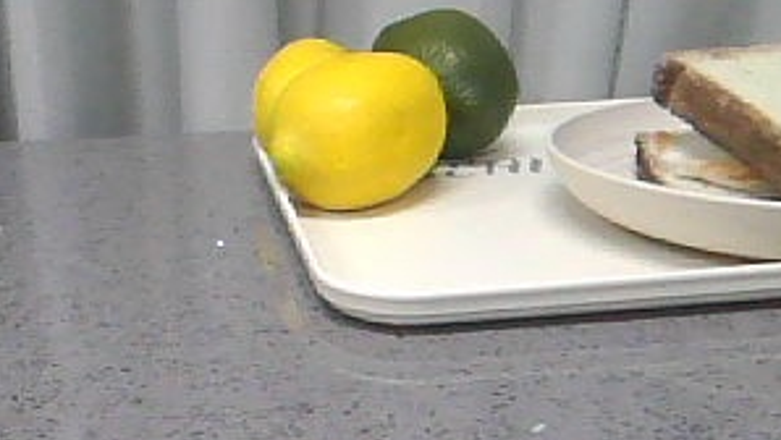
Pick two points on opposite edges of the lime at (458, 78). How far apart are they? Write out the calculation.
True size ≈ 6.8 cm
Edges: (417, 13), (495, 137)
Apparent size = √((495 − 417)² + (137 − 13)²) = 146 px
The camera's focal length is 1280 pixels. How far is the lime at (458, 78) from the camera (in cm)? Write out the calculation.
Depth = focal length × true size ÷ apparent size = 1280 × 6.8 ÷ 146 = 59.6 cm
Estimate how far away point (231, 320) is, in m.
0.432
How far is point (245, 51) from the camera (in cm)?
69.4
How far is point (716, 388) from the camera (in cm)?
36.6
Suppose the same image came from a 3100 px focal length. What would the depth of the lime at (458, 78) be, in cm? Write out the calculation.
Depth = focal length × true size ÷ apparent size = 3100 × 6.8 ÷ 146 = 144.4 cm
